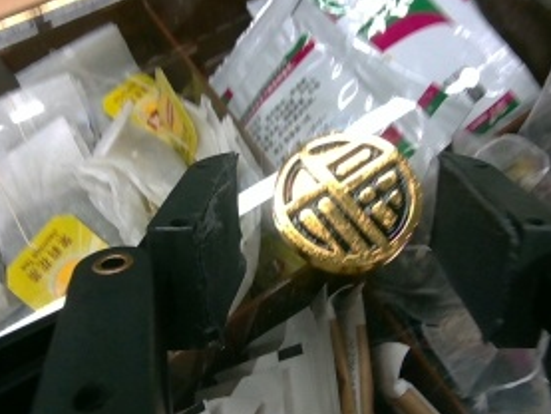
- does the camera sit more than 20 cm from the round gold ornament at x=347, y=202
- No.
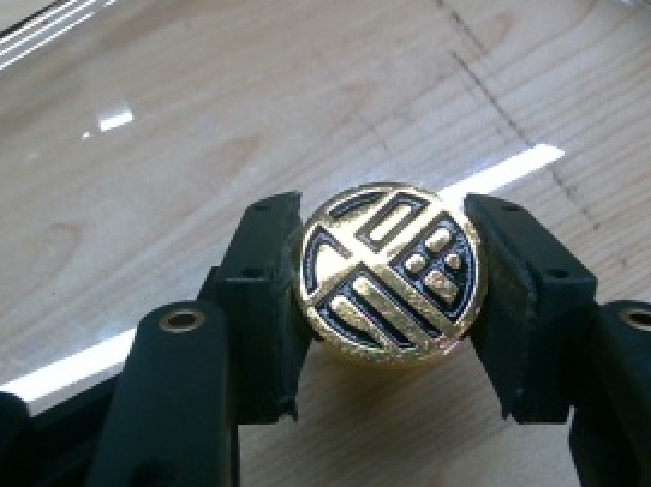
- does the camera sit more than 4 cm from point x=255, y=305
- Yes.
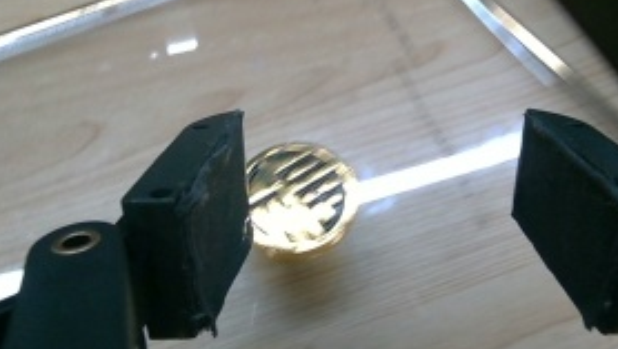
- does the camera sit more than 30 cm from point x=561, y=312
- No.
